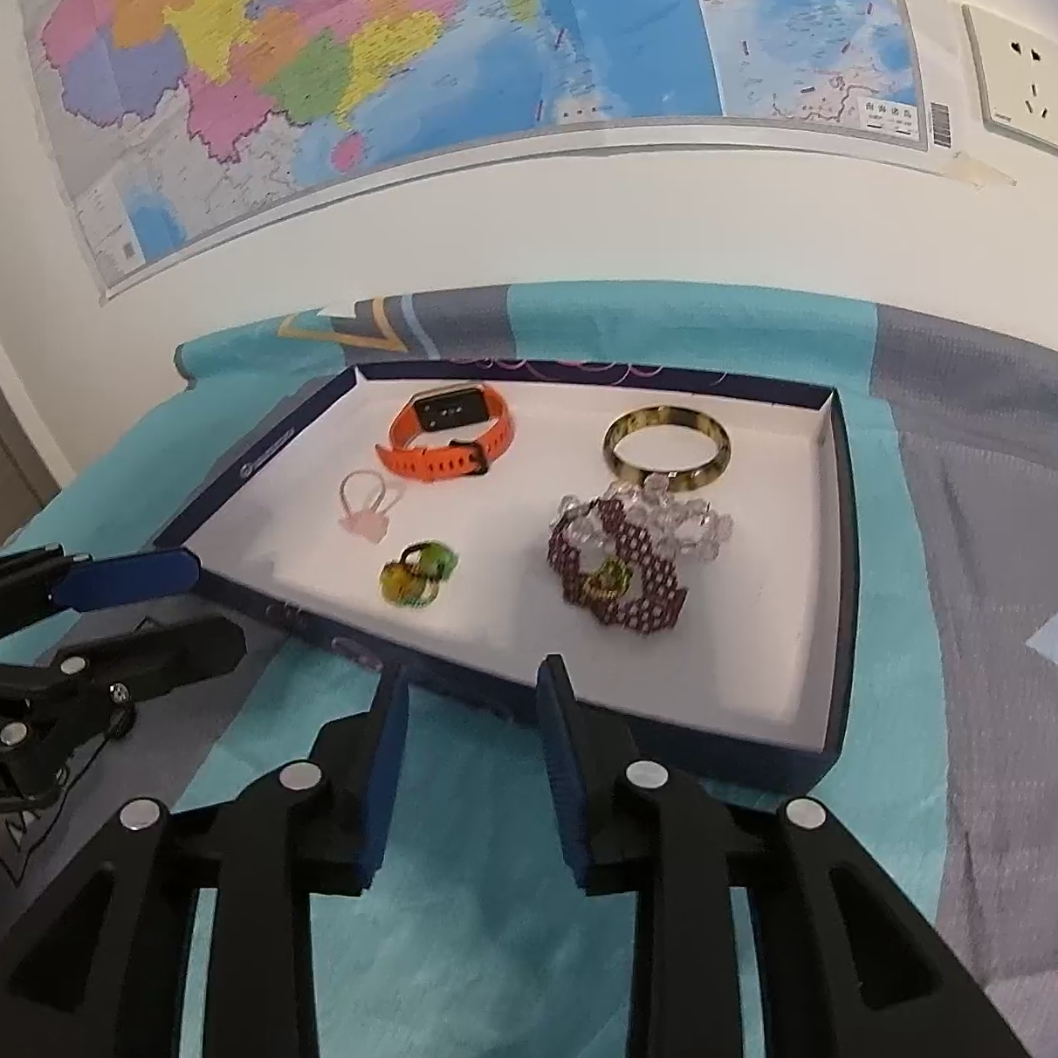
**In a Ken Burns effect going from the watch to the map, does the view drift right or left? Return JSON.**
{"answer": "left"}

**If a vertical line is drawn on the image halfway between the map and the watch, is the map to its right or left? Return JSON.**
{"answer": "left"}

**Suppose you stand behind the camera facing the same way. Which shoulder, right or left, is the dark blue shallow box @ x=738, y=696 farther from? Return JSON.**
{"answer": "left"}

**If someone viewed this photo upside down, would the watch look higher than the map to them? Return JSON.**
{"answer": "yes"}

